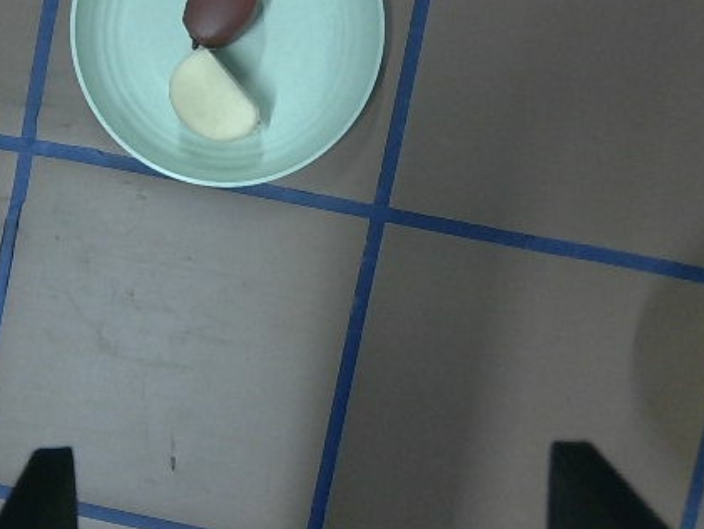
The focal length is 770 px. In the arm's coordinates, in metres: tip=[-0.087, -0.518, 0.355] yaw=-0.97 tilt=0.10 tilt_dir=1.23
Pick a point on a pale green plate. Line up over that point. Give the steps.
Pale green plate: at (306, 56)
Where the gripper would land: (296, 255)
Error right in the picture ≈ 0.008 m
Error up in the picture ≈ 0.133 m
Picture right, in the arm's axes = (cos(yaw), sin(yaw)) = (cos(-0.97), sin(-0.97)) = (0.565, -0.825)
Picture up, in the arm's axes = (-sin(yaw), cos(yaw)) = (0.825, 0.565)
Move = error right * picture right + error up * picture up = 0.008 * (0.565, -0.825) + 0.133 * (0.825, 0.565) = (0.114, 0.069) m
New position = tip + move = (-0.087, -0.518) + (0.114, 0.069) = (0.027, -0.449) m
Length of the move = sqrt(0.114^2 + 0.069^2) = 0.133 m
Lined up already (within 0.02 m)? 0.133 >= 0.02, so no
